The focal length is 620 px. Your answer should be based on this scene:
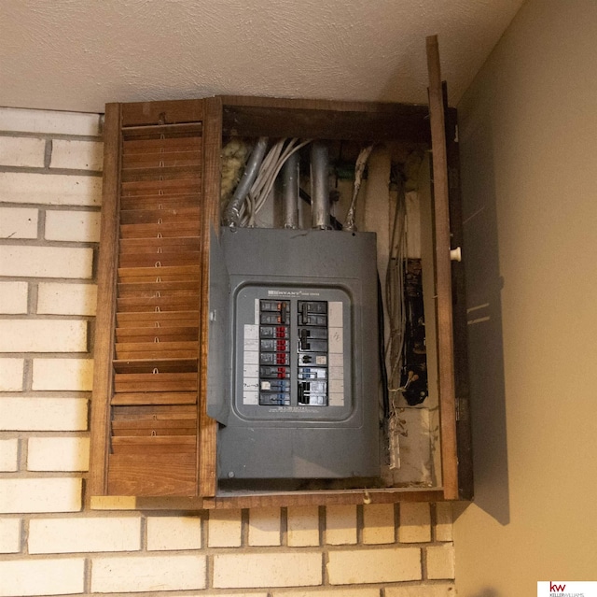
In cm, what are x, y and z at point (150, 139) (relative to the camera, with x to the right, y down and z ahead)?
(-37, -40, 155)

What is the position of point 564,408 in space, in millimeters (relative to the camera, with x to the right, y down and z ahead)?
(466, 193, 1082)

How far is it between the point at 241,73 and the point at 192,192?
31 cm

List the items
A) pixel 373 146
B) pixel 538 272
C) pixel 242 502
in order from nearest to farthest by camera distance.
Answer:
pixel 538 272 < pixel 242 502 < pixel 373 146

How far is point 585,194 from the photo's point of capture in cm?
104

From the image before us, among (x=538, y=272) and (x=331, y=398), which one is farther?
(x=331, y=398)

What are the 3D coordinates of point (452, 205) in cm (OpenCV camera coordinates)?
(37, -22, 148)

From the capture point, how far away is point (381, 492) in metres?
1.42

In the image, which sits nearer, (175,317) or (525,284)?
(525,284)

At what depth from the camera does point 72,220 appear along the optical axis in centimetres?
162

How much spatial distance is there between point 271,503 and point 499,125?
989 mm

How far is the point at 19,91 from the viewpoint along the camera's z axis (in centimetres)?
155

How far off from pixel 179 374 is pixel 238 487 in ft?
1.15

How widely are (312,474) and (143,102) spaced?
101 cm

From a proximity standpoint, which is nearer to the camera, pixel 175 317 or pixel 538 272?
pixel 538 272

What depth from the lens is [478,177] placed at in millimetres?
1499

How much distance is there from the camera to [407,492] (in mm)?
1430

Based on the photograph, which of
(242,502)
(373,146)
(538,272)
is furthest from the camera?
(373,146)

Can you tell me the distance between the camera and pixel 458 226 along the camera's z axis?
57.9 inches

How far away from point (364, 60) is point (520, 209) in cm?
50

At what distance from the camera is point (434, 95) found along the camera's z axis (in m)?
1.28

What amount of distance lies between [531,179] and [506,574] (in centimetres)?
82

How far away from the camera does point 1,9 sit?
1239 mm
